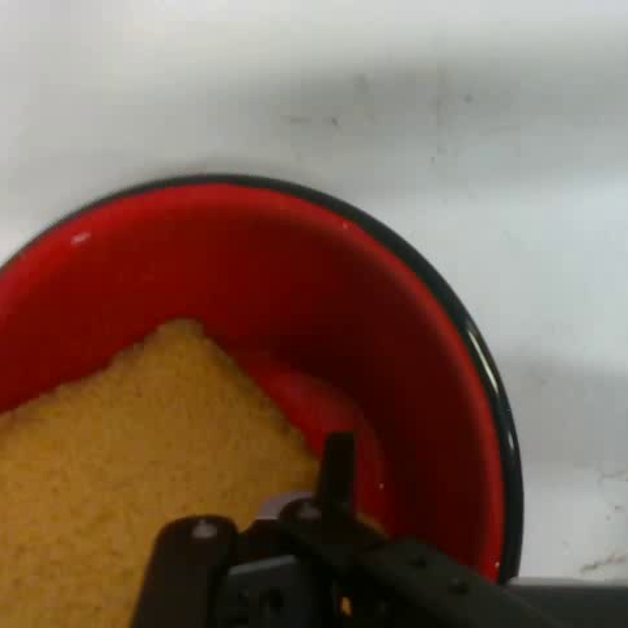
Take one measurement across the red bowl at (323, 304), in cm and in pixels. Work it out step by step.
Real size: about 13.0 cm
Opposite edges: (7, 263), (511, 417)
Size in pixels = sqrt((511 - 7)^2 + (417 - 263)^2) = 527 px
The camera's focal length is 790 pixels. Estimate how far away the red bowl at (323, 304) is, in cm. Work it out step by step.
Distance = focal length * real size / size in pixels = 790 * 13.0 / 527 = 19.5 cm
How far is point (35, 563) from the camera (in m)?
0.186
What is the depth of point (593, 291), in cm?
22.8
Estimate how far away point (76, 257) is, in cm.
19.9
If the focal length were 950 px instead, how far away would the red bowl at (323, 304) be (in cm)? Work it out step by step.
Distance = focal length * real size / size in pixels = 950 * 13.0 / 527 = 23.4 cm
